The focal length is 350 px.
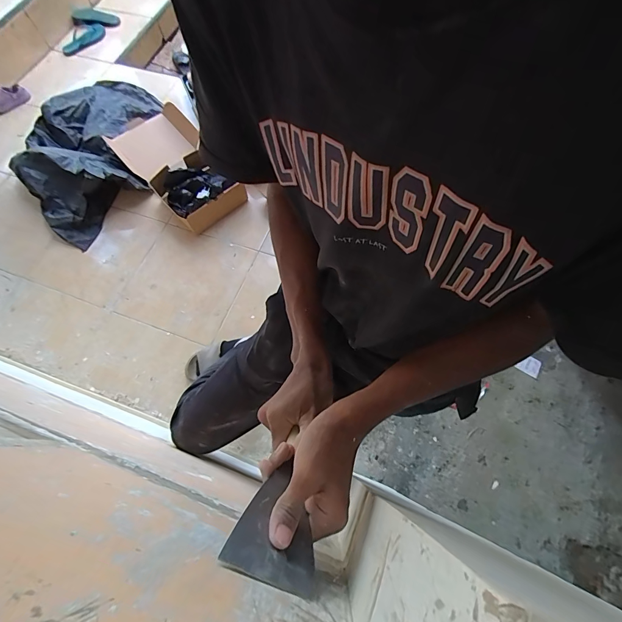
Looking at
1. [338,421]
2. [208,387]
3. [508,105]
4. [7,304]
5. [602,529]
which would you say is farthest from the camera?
[7,304]

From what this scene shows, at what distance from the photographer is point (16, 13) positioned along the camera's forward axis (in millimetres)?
1842

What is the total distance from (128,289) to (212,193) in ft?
1.659

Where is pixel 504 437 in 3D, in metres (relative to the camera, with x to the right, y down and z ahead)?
(0.708, 0.464, 1.296)

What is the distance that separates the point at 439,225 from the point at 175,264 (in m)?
1.276

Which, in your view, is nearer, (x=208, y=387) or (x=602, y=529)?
(x=208, y=387)

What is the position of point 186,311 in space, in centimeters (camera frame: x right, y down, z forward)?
(-44.1, 0.1, 125.6)

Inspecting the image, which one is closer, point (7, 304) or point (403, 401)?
point (403, 401)

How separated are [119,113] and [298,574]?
1915 millimetres

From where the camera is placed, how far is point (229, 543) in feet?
0.825

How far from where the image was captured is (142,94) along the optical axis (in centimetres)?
172.2

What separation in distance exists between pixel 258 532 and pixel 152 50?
2.710 m

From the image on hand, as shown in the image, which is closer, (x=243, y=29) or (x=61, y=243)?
(x=243, y=29)

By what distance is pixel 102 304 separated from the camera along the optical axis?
1.285m

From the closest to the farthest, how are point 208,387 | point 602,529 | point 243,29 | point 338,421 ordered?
point 243,29
point 338,421
point 208,387
point 602,529

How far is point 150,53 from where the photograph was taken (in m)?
2.129

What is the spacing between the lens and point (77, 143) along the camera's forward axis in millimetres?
1550

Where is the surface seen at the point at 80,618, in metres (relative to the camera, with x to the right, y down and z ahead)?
(-0.090, 0.120, 0.138)

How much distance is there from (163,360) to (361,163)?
3.714ft

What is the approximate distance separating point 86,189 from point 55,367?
70.8 centimetres

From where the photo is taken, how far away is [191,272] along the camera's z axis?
1.324 m

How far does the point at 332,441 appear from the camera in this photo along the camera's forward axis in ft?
1.007

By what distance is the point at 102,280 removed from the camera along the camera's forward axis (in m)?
1.327
